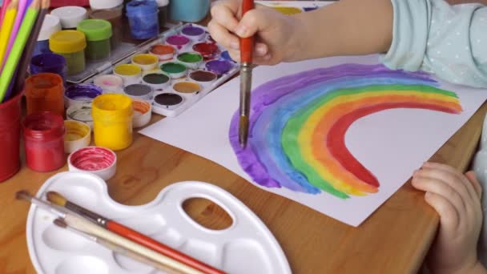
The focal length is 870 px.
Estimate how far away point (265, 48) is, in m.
0.729
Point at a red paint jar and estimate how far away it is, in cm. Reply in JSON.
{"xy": [44, 141], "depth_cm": 63.8}
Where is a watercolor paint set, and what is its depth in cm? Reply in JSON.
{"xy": [170, 70], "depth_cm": 79.2}
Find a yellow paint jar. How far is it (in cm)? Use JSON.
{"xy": [112, 121], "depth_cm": 66.8}
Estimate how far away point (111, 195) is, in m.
0.635
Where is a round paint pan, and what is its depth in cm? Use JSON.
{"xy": [94, 161], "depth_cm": 66.2}
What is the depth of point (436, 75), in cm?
83.2
